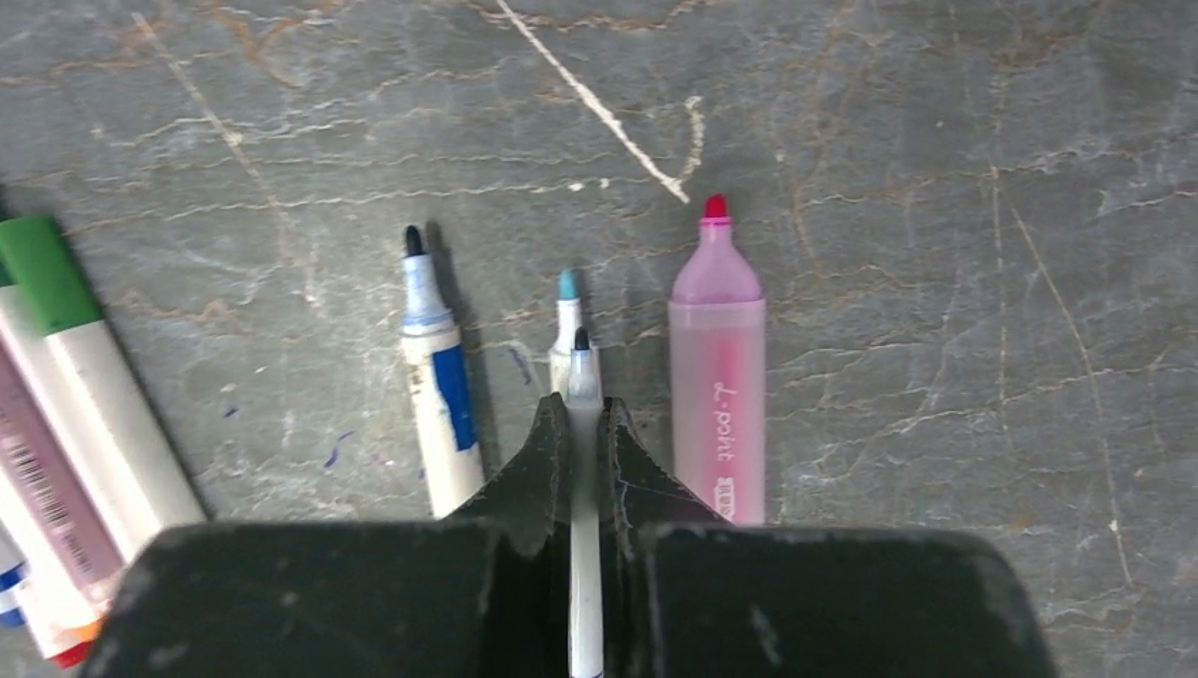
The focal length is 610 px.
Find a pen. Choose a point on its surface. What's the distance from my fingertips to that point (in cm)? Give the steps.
Where the fingertips would meet: at (589, 409), depth ≈ 15.0 cm
Pen: at (434, 359), depth ≈ 15.3 cm
Ahead = object depth − fingertip depth = 15.3 − 15.0 = 0.3 cm
Right of the fingertips ≈ -3.9 cm
Down from the fingertips ≈ -1.2 cm
Total distance = √(ahead² + right² + down²) = √(0.3² + (-3.9)² + (-1.2)²) = 4.1 cm
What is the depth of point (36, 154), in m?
0.160
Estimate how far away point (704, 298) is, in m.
0.147
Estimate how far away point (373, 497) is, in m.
0.179
